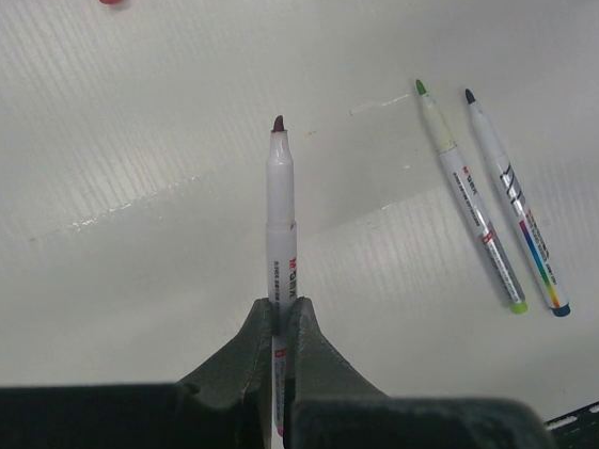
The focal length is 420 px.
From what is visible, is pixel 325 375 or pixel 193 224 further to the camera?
pixel 193 224

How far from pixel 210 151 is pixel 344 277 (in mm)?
91

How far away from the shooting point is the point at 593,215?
0.220m

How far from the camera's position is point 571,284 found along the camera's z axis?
0.228m

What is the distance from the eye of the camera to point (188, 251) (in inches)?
8.10

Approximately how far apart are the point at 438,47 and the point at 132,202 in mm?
161

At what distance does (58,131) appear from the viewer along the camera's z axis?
189 mm

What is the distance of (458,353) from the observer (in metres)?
0.231

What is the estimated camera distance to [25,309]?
20.5 centimetres

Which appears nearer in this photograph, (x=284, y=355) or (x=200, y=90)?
(x=284, y=355)

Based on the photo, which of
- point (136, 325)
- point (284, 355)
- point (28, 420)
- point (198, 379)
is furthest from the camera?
point (136, 325)

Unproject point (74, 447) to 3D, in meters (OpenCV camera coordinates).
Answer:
(-0.017, 0.017, 0.031)

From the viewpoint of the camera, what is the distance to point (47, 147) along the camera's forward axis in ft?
0.624

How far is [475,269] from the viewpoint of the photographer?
8.66 inches

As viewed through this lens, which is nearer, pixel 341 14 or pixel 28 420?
pixel 28 420

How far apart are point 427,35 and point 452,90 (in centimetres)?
2.8

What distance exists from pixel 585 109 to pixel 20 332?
30.6cm

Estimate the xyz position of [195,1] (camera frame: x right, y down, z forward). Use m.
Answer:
(-0.045, -0.097, 0.183)

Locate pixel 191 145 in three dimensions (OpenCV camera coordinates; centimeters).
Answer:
(-5.0, -3.7, 19.5)

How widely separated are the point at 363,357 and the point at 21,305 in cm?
17.7

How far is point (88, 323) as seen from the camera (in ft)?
0.687

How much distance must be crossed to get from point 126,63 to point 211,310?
0.123 m

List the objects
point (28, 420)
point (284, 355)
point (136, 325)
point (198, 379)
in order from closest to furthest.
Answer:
point (28, 420)
point (198, 379)
point (284, 355)
point (136, 325)
